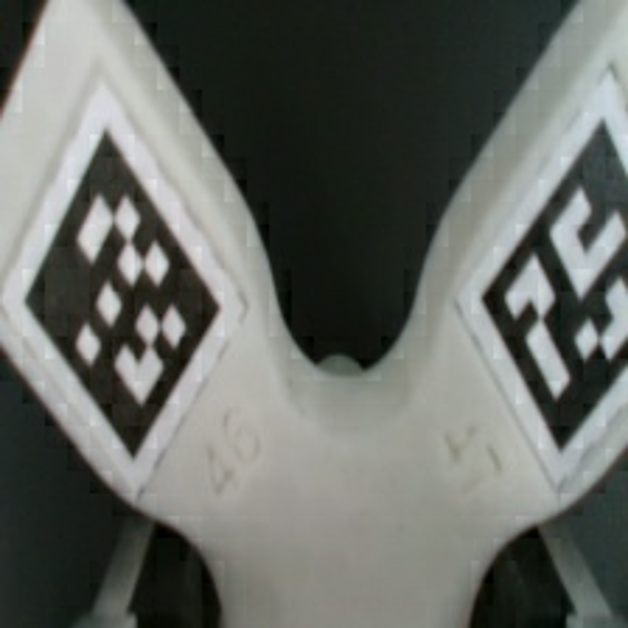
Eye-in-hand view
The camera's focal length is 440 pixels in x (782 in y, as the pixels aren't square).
Tell me how far into the scene the point at column 180, row 559 sits, measured from the camera. (in meters)
Answer:
Around 0.066 m.
For the point at column 7, row 598 and the point at column 508, row 152, whose distance to the camera is larger?
Answer:
The point at column 7, row 598.
Looking at this photo, would you say the point at column 93, row 576 is nearer to the camera than the point at column 248, row 508? (yes/no)
Answer:
No.
